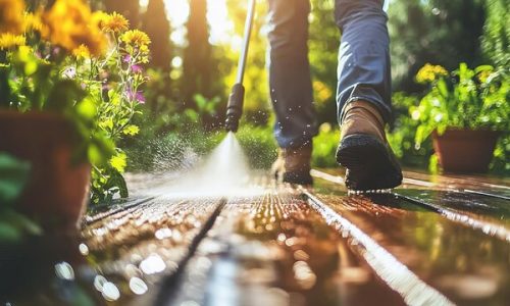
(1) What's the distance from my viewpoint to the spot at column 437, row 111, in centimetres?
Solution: 334cm
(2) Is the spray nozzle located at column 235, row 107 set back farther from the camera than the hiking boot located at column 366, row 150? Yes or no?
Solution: yes
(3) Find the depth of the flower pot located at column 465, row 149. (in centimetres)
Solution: 313cm
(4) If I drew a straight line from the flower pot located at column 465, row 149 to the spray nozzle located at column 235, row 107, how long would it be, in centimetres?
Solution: 99cm
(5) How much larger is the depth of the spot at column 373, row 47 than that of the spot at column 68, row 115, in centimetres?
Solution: 62cm
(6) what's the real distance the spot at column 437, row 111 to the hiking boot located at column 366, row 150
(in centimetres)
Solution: 147cm
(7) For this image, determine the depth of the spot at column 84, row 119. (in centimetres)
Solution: 146cm
